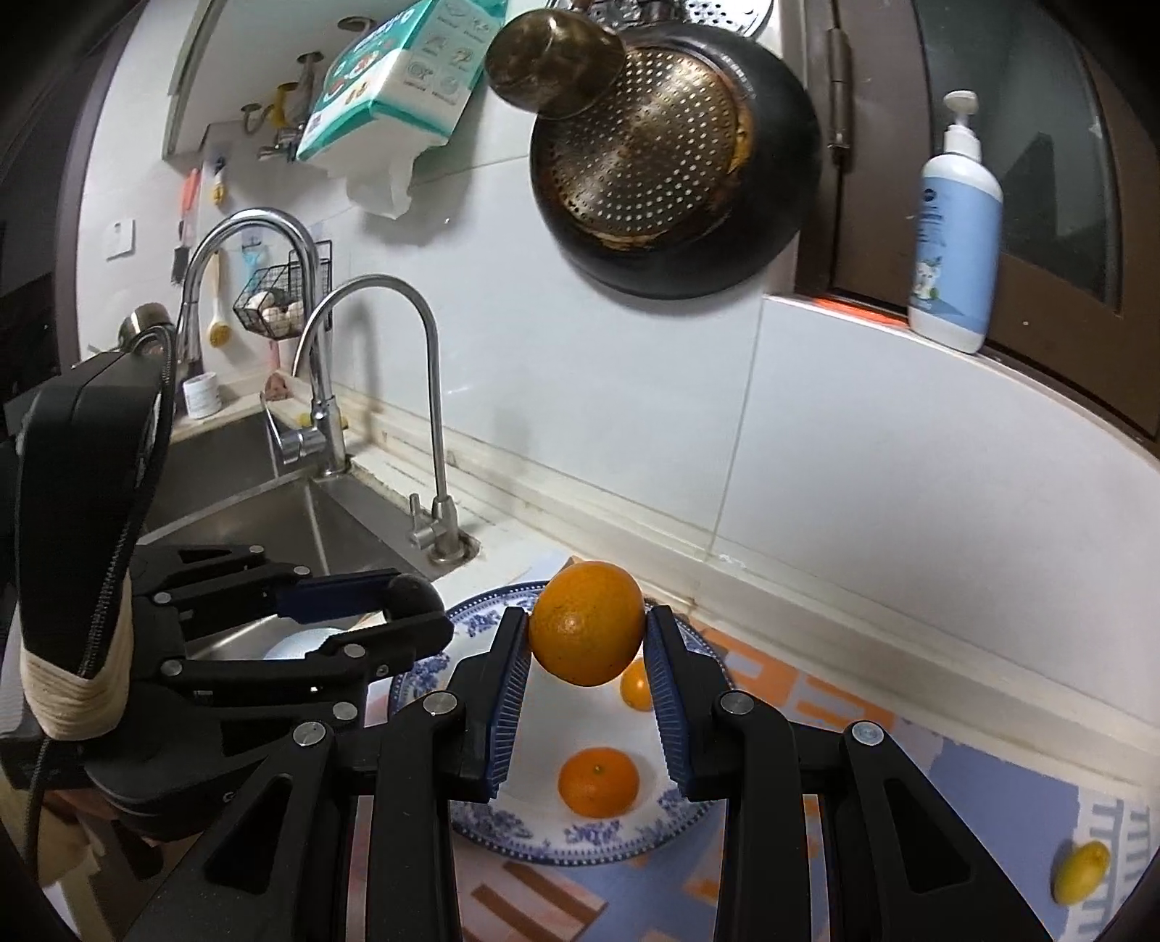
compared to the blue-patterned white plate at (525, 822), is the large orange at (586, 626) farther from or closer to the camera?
closer
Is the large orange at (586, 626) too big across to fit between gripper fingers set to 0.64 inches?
yes
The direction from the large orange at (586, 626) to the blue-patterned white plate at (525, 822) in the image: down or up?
down
